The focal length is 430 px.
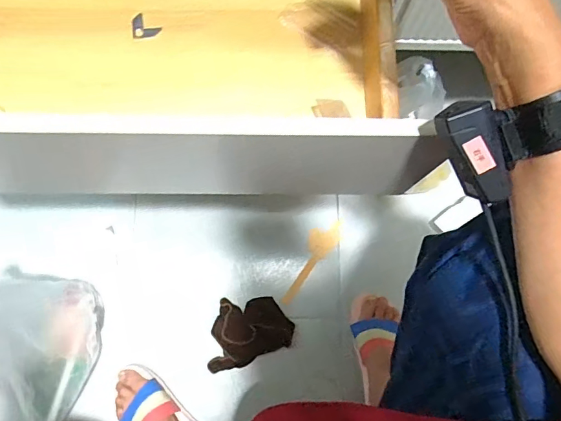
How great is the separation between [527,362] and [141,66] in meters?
0.500

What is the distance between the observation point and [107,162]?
81.4 centimetres

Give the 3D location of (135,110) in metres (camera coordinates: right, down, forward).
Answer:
(-0.176, -0.121, 0.527)

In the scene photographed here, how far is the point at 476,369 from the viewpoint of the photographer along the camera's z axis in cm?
37.0

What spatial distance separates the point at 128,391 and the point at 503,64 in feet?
2.430

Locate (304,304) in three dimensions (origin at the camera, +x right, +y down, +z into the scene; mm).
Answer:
(45, 180, 833)

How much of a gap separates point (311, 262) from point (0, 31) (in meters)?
0.606

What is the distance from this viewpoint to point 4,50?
0.512 meters

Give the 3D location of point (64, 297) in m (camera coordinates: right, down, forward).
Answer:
(-0.360, 0.146, 0.725)

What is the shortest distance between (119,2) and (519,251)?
51.0cm

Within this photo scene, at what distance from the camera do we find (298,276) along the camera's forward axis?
0.849 meters

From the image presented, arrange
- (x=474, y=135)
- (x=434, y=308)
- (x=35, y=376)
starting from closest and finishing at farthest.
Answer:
(x=474, y=135), (x=434, y=308), (x=35, y=376)

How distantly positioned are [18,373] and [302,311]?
18.74 inches

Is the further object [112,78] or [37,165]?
[37,165]

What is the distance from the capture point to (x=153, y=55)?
0.524 metres

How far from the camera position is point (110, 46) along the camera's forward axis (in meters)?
0.522

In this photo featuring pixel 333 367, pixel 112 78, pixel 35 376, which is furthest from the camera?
pixel 333 367

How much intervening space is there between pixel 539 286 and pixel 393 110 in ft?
0.711

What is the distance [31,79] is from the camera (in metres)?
0.511

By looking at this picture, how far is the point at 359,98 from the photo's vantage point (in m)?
0.515

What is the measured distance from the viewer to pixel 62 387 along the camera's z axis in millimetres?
730

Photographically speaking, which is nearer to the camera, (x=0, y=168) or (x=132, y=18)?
(x=132, y=18)

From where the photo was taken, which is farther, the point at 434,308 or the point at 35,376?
the point at 35,376
